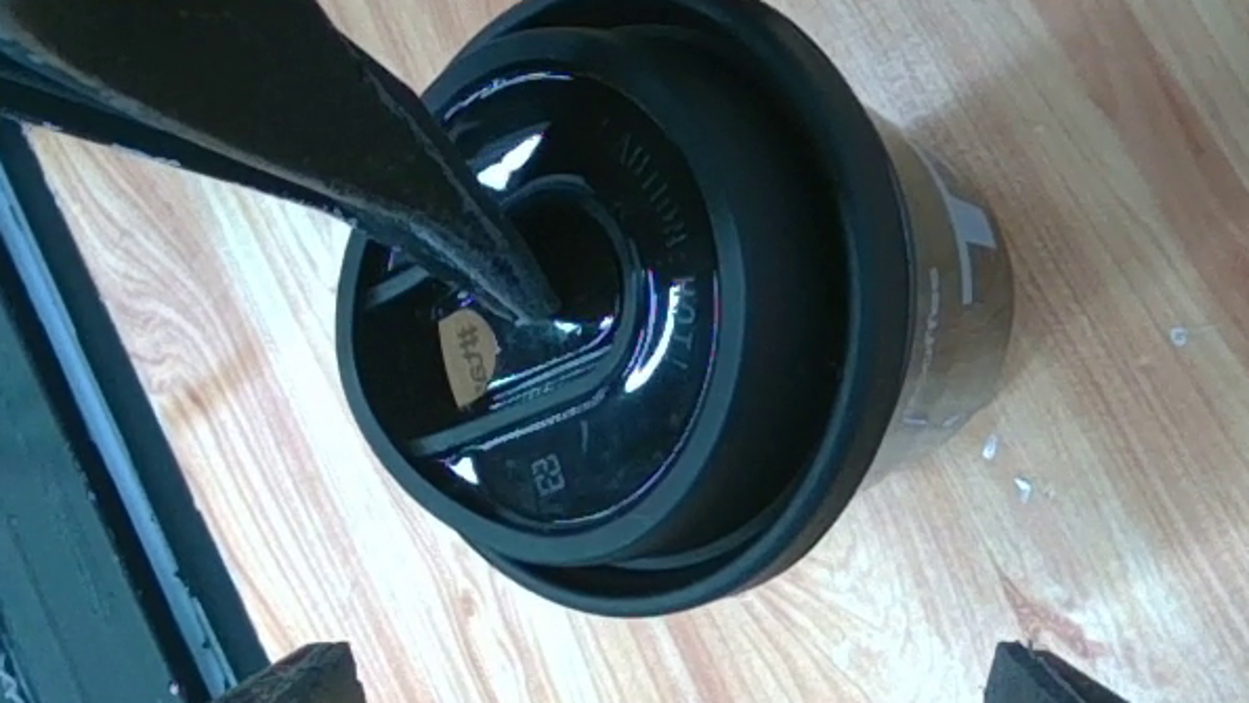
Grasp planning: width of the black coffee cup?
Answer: 0.078 m
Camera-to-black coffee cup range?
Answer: 0.173 m
